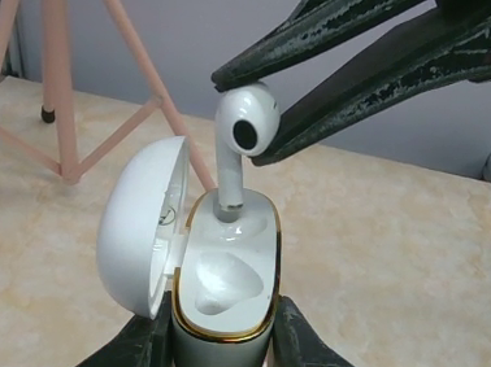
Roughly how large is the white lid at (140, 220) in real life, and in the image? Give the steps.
Physical size ≈ 3.7 cm
Opposite edges: (132, 311), (148, 145)
Size in the image = sqrt((148 - 132)^2 + (311 - 145)^2) = 167 px
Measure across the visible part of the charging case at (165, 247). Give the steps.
Physical size ≈ 4.2 cm
Opposite edges: (106, 204), (271, 324)
Size in the image = sqrt((271 - 106)^2 + (324 - 204)^2) = 204 px
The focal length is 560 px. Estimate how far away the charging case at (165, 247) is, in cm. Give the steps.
Distance = focal length * physical size / size in the image = 560 * 4.2 / 204 = 11.5 cm
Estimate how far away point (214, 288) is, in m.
0.121
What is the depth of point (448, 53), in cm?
11.4
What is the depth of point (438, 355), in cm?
52.5
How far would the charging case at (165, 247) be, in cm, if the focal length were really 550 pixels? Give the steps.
Distance = focal length * physical size / size in the image = 550 * 4.2 / 204 = 11.3 cm
